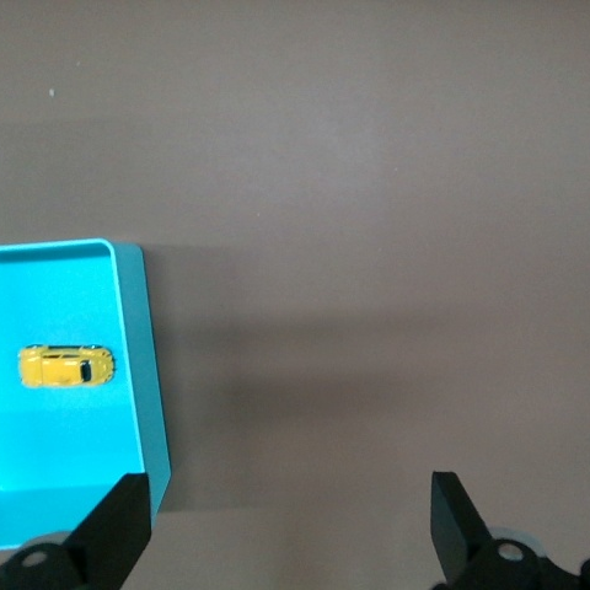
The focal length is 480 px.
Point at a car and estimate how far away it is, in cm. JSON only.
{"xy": [66, 365], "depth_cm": 54.6}
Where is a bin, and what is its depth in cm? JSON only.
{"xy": [134, 357], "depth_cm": 49.2}
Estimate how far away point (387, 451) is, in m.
0.61
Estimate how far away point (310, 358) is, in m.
0.58
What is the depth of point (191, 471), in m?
0.61
